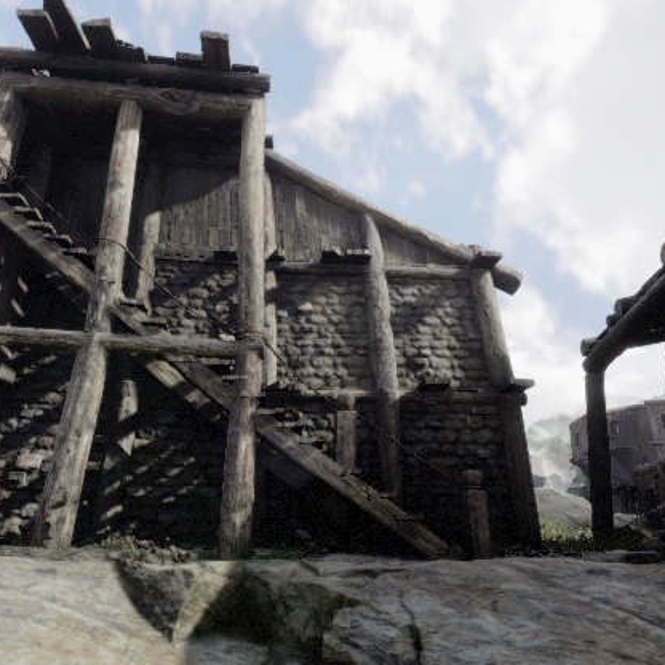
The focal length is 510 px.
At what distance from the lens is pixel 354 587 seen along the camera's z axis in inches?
192

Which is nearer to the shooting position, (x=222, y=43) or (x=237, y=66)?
(x=222, y=43)

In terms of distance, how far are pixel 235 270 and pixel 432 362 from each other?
4.54 meters

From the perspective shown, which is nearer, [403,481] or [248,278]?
[248,278]

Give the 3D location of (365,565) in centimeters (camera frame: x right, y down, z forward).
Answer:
(35, 254, 540)

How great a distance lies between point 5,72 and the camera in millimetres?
9428

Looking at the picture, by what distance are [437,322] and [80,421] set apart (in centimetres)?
716

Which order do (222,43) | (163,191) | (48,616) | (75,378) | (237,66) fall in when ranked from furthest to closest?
(163,191) > (237,66) > (222,43) > (75,378) > (48,616)

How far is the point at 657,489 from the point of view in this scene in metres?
21.3

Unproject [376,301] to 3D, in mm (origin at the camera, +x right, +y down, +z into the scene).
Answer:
(904, -610, 10855)

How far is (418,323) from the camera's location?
10.9 metres

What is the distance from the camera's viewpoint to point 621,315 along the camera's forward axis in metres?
11.4

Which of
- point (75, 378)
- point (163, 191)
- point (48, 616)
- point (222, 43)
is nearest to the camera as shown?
point (48, 616)

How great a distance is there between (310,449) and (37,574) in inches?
147

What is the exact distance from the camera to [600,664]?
3607mm

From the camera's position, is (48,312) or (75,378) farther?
(48,312)

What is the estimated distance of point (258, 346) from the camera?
7.80 metres

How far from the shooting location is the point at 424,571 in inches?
198

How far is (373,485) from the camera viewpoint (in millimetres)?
9313

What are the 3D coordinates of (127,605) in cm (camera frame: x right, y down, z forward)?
(-198, 263, 466)

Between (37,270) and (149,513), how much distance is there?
5.37 metres

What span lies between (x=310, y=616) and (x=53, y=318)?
8050 mm

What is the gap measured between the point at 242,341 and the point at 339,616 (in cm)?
439
